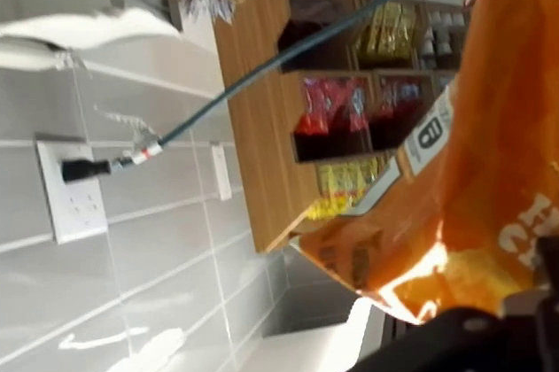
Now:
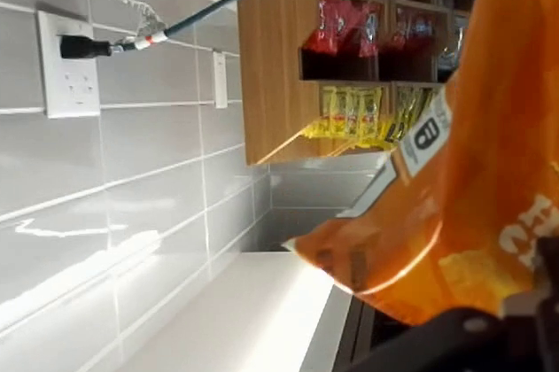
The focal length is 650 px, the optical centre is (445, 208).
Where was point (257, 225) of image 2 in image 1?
[276, 307]
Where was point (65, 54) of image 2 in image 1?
[67, 178]
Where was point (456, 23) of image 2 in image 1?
[440, 82]
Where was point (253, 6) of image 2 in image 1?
[243, 101]
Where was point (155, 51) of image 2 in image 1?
[154, 159]
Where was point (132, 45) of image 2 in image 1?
[130, 160]
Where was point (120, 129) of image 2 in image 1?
[129, 238]
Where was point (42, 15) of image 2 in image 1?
[41, 145]
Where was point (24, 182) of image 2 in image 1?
[40, 308]
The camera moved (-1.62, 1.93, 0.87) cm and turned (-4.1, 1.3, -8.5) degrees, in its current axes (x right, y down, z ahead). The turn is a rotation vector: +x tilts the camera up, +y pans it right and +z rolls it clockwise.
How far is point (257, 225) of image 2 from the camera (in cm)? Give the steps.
Same point in image 1: (276, 307)
Lens distortion: small
Corrected for the turn = (276, 307) rotated by (4.1, -1.3, 8.5) degrees = (252, 233)
Shift in y = 233 - 225 = 8 px, too small to triangulate
Estimated depth ≈ 166.1 cm
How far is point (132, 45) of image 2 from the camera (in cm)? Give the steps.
Same point in image 1: (130, 160)
Lens distortion: small
Corrected for the turn = (130, 160) rotated by (4.1, -1.3, 8.5) degrees = (123, 64)
Shift in y = 64 - 45 = 19 px
Pixels from centre = 64 - 208 = -144 px
Depth = (focal length * move down - pixels from centre * move ahead) / shift = (650 * 1.93 - (-144) * 0.87) / 19 = (1254.5 - (-125.28)) / 19 = 1379.78 / 19 = 72.6 cm
